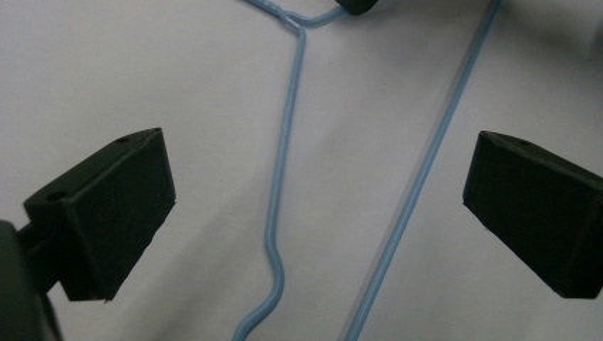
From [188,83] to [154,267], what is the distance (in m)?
0.09

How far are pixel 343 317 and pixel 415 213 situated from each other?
0.06m

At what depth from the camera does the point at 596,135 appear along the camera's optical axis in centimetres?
19.7

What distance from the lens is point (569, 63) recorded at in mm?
224

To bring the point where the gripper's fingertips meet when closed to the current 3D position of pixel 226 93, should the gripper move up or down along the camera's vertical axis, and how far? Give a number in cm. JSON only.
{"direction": "up", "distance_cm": 3.7}

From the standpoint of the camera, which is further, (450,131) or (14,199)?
(450,131)

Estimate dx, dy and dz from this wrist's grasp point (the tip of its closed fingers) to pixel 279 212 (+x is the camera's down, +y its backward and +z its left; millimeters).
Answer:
(24, -34, 15)

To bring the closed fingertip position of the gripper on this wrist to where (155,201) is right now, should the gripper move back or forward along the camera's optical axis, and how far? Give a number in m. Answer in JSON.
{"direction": "back", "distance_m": 0.027}

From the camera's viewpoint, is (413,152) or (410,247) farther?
(413,152)

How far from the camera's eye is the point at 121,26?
0.17m

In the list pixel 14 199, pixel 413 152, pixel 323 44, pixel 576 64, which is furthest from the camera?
pixel 576 64

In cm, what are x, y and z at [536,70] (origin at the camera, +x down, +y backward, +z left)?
(-7.1, -21.5, -16.5)

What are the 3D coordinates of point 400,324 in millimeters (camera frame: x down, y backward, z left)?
(65, -130, -42)

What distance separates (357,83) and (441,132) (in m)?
0.06

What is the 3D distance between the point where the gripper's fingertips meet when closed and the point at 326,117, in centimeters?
6.6

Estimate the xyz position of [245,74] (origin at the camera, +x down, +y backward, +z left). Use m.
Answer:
(-0.053, -0.171, 0.031)

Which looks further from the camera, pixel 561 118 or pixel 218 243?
pixel 561 118

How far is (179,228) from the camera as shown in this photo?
0.431 feet

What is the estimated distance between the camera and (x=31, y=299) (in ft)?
0.15

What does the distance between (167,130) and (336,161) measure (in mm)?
85

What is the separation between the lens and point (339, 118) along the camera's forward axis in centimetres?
16.9

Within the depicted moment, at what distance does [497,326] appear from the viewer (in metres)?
0.14

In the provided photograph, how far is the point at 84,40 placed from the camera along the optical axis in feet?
0.53

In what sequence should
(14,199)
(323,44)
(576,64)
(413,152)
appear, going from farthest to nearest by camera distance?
(576,64) → (323,44) → (413,152) → (14,199)

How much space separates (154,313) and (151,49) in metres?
0.13

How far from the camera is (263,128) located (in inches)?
6.24

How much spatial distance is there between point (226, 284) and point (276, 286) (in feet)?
0.07
